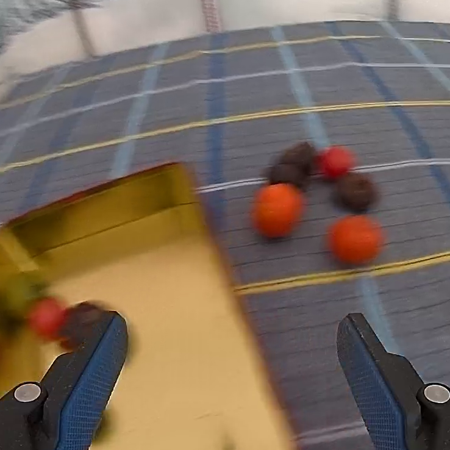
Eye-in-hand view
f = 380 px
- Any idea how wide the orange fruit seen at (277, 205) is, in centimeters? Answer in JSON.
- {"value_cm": 4}
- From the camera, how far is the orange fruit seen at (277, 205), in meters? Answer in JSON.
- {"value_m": 0.27}
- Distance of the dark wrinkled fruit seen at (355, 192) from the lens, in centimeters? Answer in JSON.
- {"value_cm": 28}
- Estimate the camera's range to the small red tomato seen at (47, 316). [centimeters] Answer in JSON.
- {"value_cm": 23}
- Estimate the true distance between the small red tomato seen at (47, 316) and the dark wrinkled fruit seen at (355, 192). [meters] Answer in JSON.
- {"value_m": 0.25}
